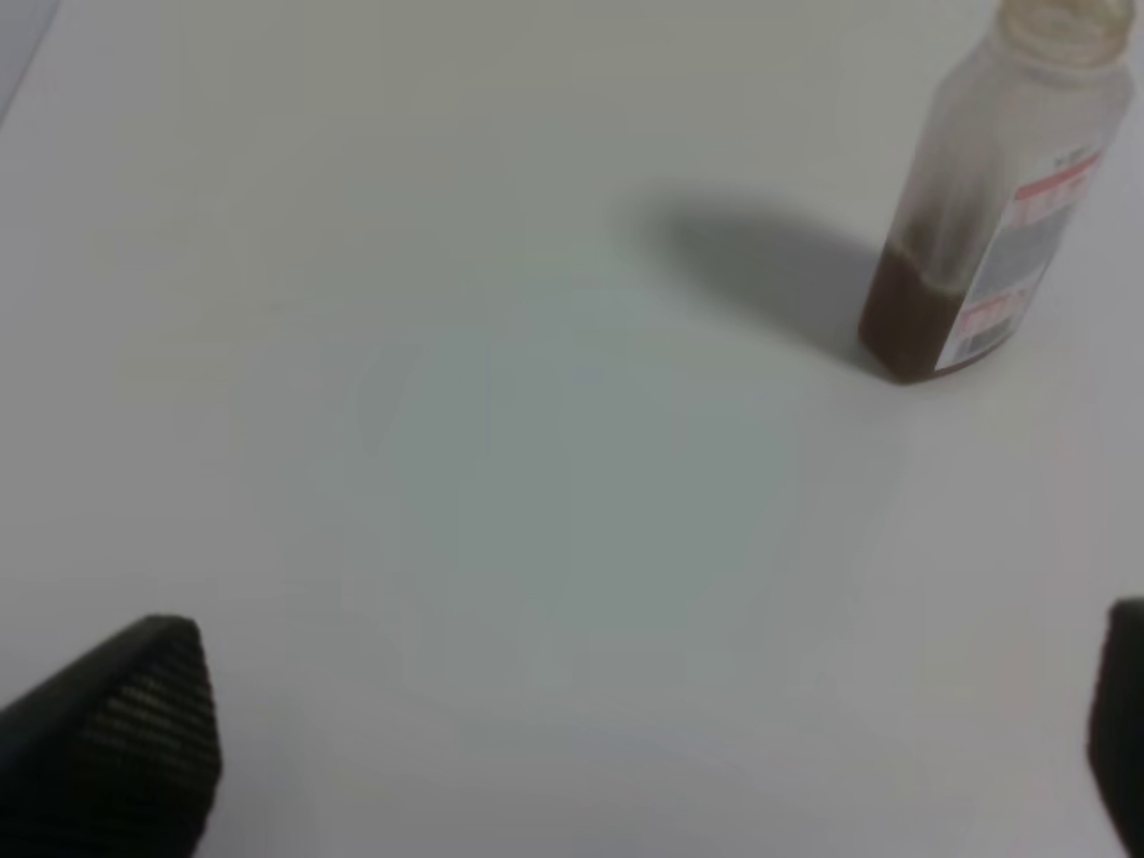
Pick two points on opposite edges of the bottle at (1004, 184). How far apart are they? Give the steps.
Real size ≈ 5.7 cm
Opposite edges: (919, 141), (1069, 217)
Apparent size = √((1069 - 919)² + (217 - 141)²) = 168 px
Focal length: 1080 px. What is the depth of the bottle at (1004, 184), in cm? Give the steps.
Distance from the camera = focal length × real size / apparent size = 1080 × 5.7 / 168 = 36.6 cm
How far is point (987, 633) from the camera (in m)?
0.348
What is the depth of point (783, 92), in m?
0.535
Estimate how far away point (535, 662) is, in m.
0.339
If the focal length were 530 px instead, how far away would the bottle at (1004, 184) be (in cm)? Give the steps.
Distance from the camera = focal length × real size / apparent size = 530 × 5.7 / 168 = 18.0 cm
